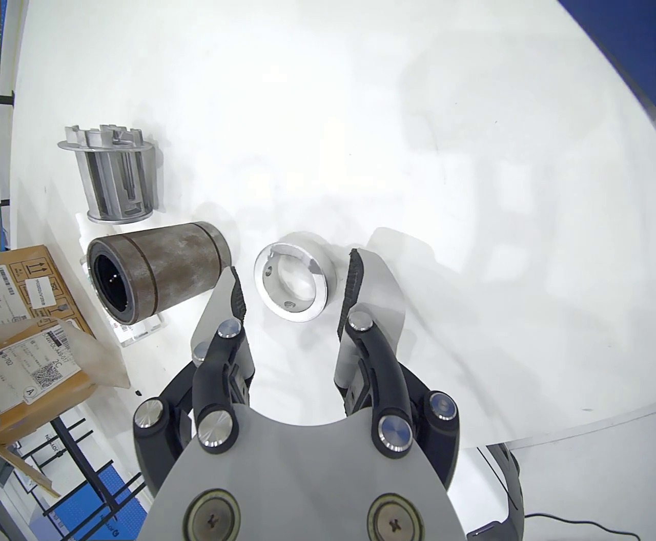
Query: Distance from the cardboard box at column 44, row 292 to the white bottle at column 128, row 335?
Result: 26.1 cm.
Query: Width of the dark cylinder please.
Result: 4.7 cm.
Query: From this vantage point, how far off is the dark cylinder?
Result: 12.7 cm.
Query: Checking: how far is the white bottle from my camera right now?
Result: 22.4 cm.
